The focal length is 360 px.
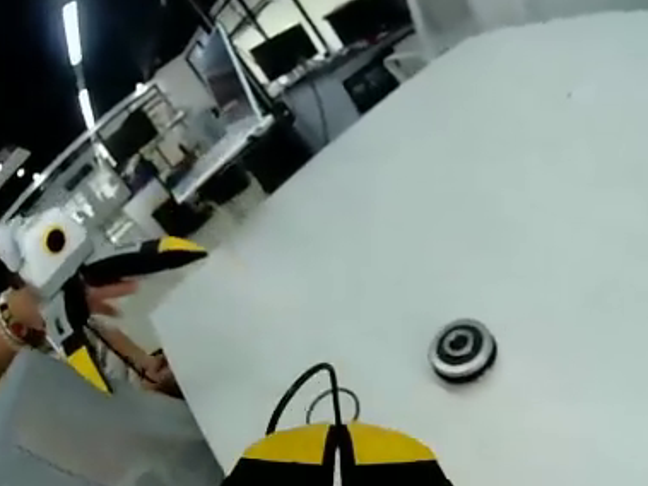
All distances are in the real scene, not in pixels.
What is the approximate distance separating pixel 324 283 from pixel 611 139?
0.35 metres

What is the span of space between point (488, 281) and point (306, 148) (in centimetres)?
74.8

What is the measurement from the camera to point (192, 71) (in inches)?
179.81

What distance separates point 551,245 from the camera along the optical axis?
242 mm

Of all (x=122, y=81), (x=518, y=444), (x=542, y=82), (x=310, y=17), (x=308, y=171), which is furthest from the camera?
(x=122, y=81)

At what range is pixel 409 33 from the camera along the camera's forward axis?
2038 millimetres

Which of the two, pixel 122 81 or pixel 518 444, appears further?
pixel 122 81

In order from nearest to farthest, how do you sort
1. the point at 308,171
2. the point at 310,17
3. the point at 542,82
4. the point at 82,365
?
the point at 82,365 < the point at 542,82 < the point at 308,171 < the point at 310,17

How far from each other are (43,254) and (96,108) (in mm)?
5267

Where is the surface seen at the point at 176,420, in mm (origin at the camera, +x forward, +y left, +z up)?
(326, 156, -186)

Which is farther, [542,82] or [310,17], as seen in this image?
[310,17]

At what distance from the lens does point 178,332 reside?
1.541 ft

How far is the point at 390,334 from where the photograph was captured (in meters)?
0.27

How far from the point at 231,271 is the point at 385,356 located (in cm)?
32.7

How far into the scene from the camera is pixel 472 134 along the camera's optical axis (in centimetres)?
44.7

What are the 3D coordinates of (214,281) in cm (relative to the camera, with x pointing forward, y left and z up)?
(53.1, 16.7, -5.9)

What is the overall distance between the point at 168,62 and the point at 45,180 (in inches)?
97.52

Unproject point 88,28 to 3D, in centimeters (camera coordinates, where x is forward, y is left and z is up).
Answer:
(262.1, 243.8, 218.3)

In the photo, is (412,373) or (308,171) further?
(308,171)

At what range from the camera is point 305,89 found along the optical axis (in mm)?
2069

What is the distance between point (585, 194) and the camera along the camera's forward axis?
0.26 metres

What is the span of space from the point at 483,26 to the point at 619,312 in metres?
1.94

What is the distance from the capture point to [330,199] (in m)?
0.52
